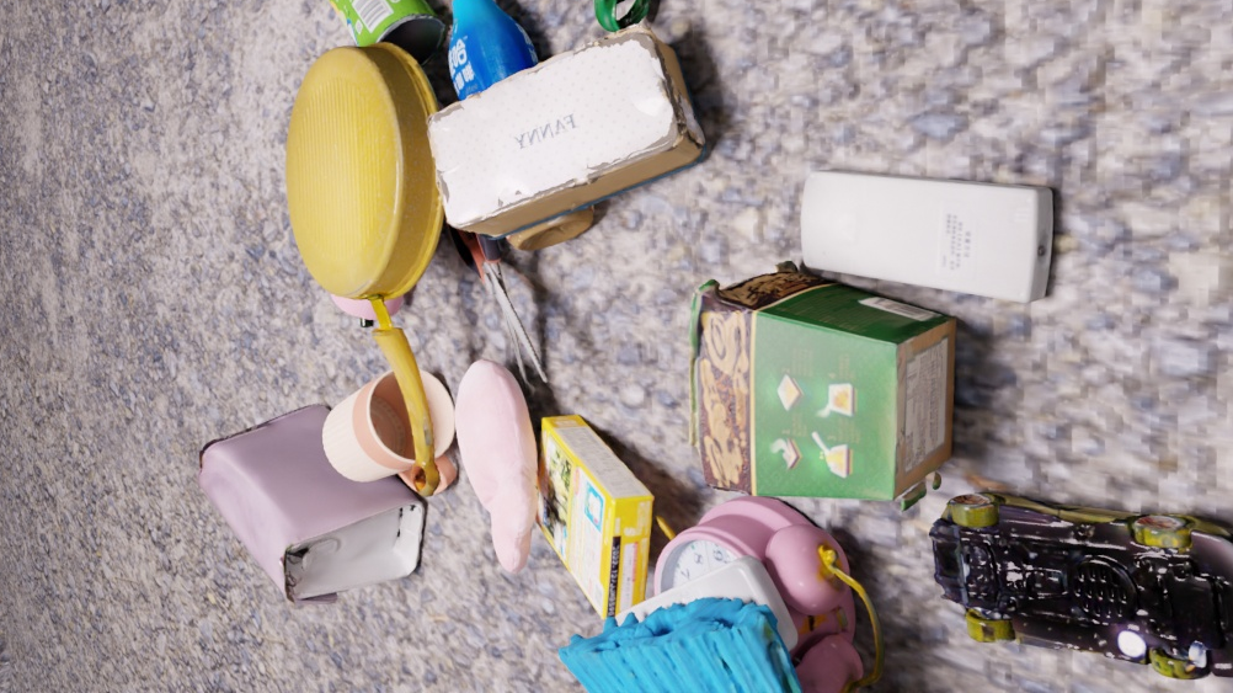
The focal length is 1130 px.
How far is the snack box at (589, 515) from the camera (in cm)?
78.3
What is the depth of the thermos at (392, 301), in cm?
94.6
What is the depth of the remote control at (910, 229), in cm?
58.6
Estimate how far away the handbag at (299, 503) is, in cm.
106.3
